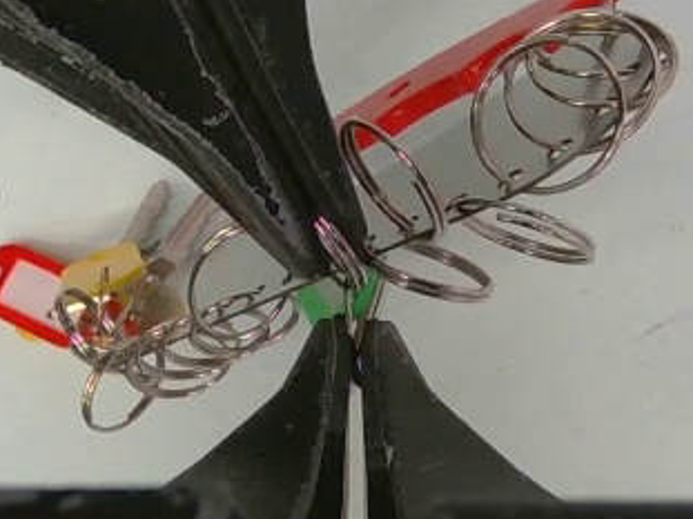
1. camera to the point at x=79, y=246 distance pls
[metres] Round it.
0.28 metres, roughly.
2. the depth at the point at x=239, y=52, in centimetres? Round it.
It's 11 centimetres away.
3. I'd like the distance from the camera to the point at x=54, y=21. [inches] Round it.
Close to 4 inches.
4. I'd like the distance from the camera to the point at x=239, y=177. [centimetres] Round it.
12 centimetres from the camera.
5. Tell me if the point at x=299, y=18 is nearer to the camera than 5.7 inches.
yep
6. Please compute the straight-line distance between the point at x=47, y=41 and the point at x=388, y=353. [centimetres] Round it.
It comes to 6 centimetres.
